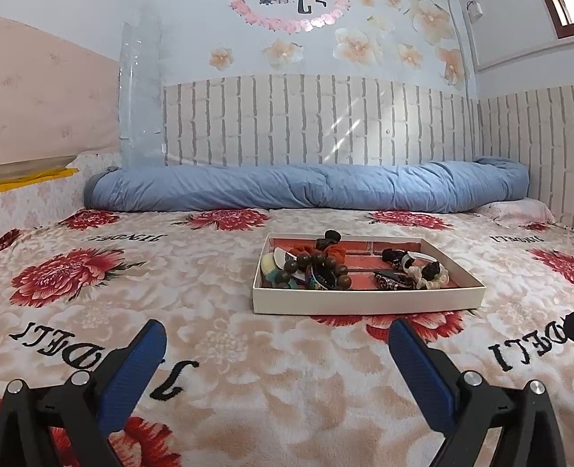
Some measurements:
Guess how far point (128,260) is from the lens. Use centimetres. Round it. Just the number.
47

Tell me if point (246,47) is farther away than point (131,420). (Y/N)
Y.

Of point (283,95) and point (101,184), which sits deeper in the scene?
point (283,95)

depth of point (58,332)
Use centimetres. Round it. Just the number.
23

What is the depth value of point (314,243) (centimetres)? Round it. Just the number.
54

